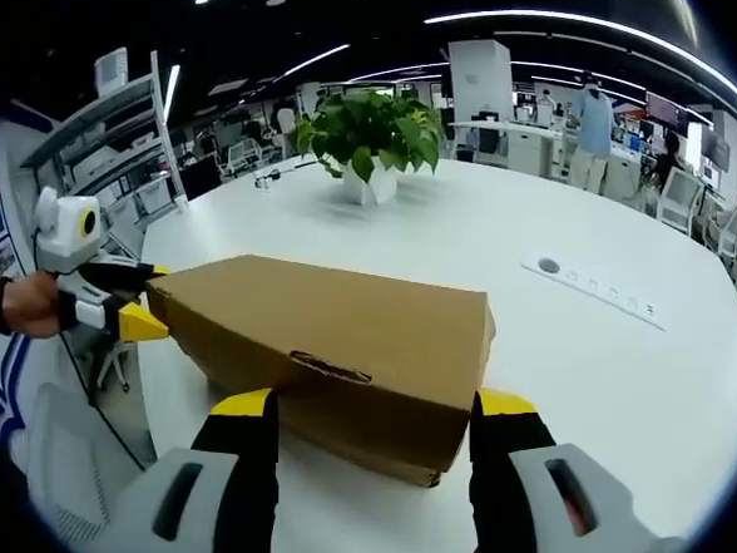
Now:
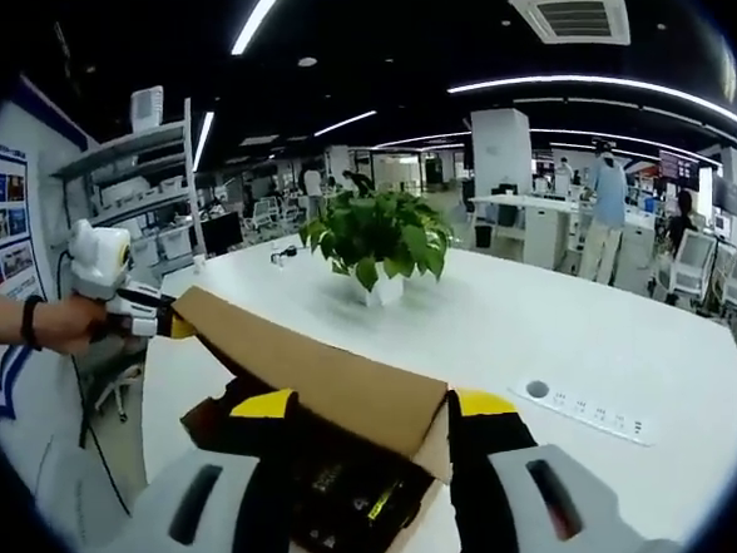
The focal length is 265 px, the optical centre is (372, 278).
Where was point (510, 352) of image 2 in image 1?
[514, 236]
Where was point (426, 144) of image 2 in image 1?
[402, 76]
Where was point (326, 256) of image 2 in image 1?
[319, 156]
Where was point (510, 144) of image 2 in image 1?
[491, 74]
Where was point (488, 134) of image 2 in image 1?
[467, 64]
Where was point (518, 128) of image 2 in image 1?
[498, 59]
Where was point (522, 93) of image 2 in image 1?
[503, 25]
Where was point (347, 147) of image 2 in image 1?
[319, 83]
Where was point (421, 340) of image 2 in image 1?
[423, 227]
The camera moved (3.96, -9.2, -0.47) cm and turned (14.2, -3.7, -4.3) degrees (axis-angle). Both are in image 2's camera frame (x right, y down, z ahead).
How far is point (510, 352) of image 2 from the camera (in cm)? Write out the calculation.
Same point in image 1: (514, 236)
Lens distortion: too large to triangulate
Depth ≈ 45.0 cm
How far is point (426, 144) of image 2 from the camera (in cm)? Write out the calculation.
Same point in image 1: (402, 76)
Lens distortion: too large to triangulate
Depth ≈ 534.6 cm
